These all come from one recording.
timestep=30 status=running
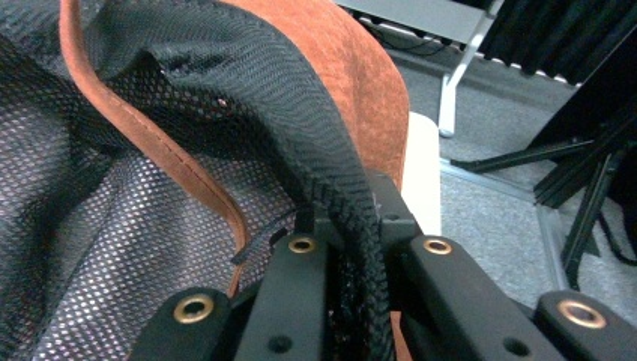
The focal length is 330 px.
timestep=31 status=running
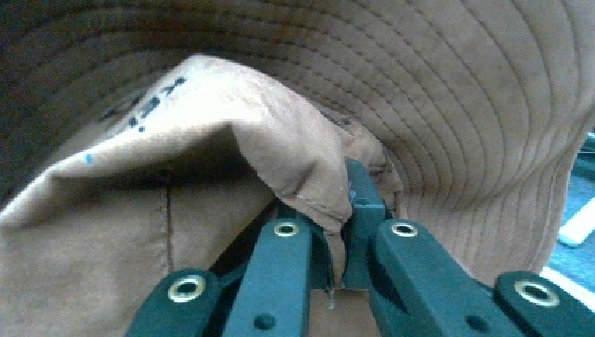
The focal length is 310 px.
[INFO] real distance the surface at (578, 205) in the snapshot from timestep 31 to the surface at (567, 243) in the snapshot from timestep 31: 10.7 inches
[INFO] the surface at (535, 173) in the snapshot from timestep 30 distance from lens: 53.2 inches
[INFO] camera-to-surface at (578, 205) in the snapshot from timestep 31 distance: 49.1 inches
